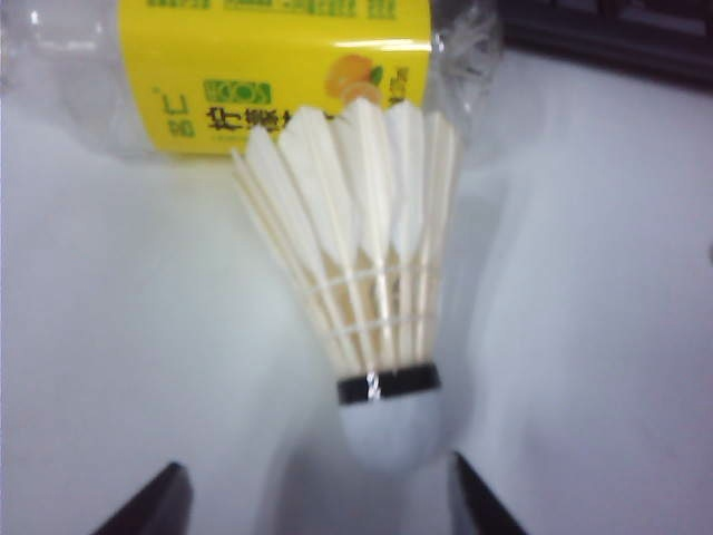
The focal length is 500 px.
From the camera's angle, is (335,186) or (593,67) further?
(593,67)

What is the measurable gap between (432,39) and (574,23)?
9.3 cm

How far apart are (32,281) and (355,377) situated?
104 millimetres

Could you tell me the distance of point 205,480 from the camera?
5.08 inches

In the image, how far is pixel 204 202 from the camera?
6.77 inches

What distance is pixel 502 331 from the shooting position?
0.520ft

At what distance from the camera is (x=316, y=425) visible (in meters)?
0.139

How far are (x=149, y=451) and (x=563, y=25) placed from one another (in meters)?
0.210

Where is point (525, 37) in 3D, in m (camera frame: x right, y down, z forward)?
(0.065, -0.095, 0.208)

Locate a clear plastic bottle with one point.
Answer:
[267,67]

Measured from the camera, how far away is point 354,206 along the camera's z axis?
120 mm

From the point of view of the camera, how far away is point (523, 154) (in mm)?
198

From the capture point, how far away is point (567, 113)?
0.212 metres

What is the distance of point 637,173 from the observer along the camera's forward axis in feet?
0.652

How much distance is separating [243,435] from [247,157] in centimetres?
7.3

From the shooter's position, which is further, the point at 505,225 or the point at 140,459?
the point at 505,225

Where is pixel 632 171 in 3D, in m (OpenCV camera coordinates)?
(0.104, -0.038, 0.199)
